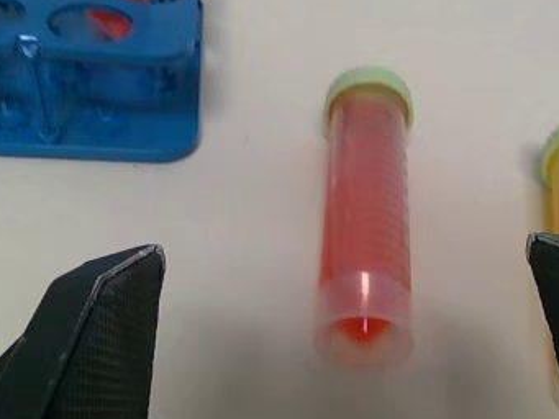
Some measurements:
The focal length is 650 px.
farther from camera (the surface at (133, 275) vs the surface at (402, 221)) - the surface at (402, 221)
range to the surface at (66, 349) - 6.7 cm
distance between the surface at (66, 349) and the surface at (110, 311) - 1.2 cm
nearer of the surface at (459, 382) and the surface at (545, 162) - the surface at (459, 382)
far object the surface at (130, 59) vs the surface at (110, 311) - the surface at (130, 59)
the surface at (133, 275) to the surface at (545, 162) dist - 19.2 cm
